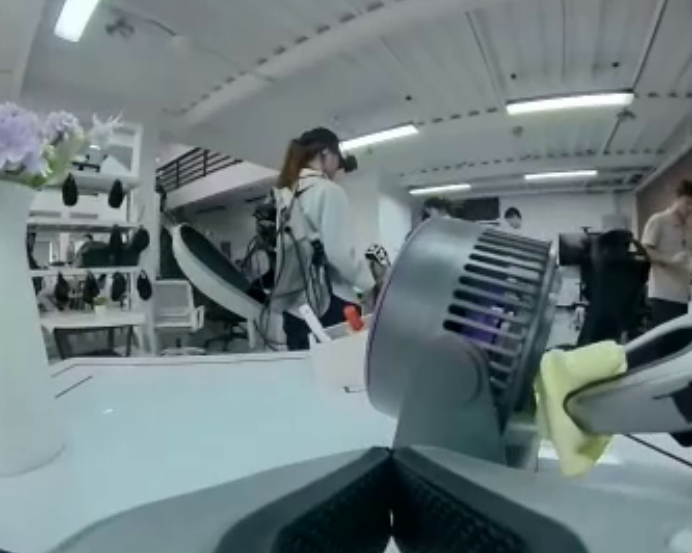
Operator: Between pixel (302, 82) and pixel (402, 366), how far is it? In metres, please. Digits only.
Robot: 3.60
Operator: what is distance of pixel (560, 28) to the camera
In metres, please. Digits only.
Robot: 1.84
Operator: Along the viewing direction, how far away is pixel (603, 271)? In metres, please. Digits only.
Robot: 1.08
Operator: Measured from the camera, is pixel (250, 59) farther than pixel (302, 82)? Yes or no?
Robot: No.
Operator: Find the distance between pixel (142, 466) and the camera. In metres, please. Digits only.
Robot: 0.23
Operator: Is the camera closer to pixel (308, 100) than to pixel (402, 366)? Yes or no?
Robot: No.
Operator: I'm wondering how far pixel (603, 271) is from pixel (308, 100). In metres, please. Digits only.
Robot: 3.44
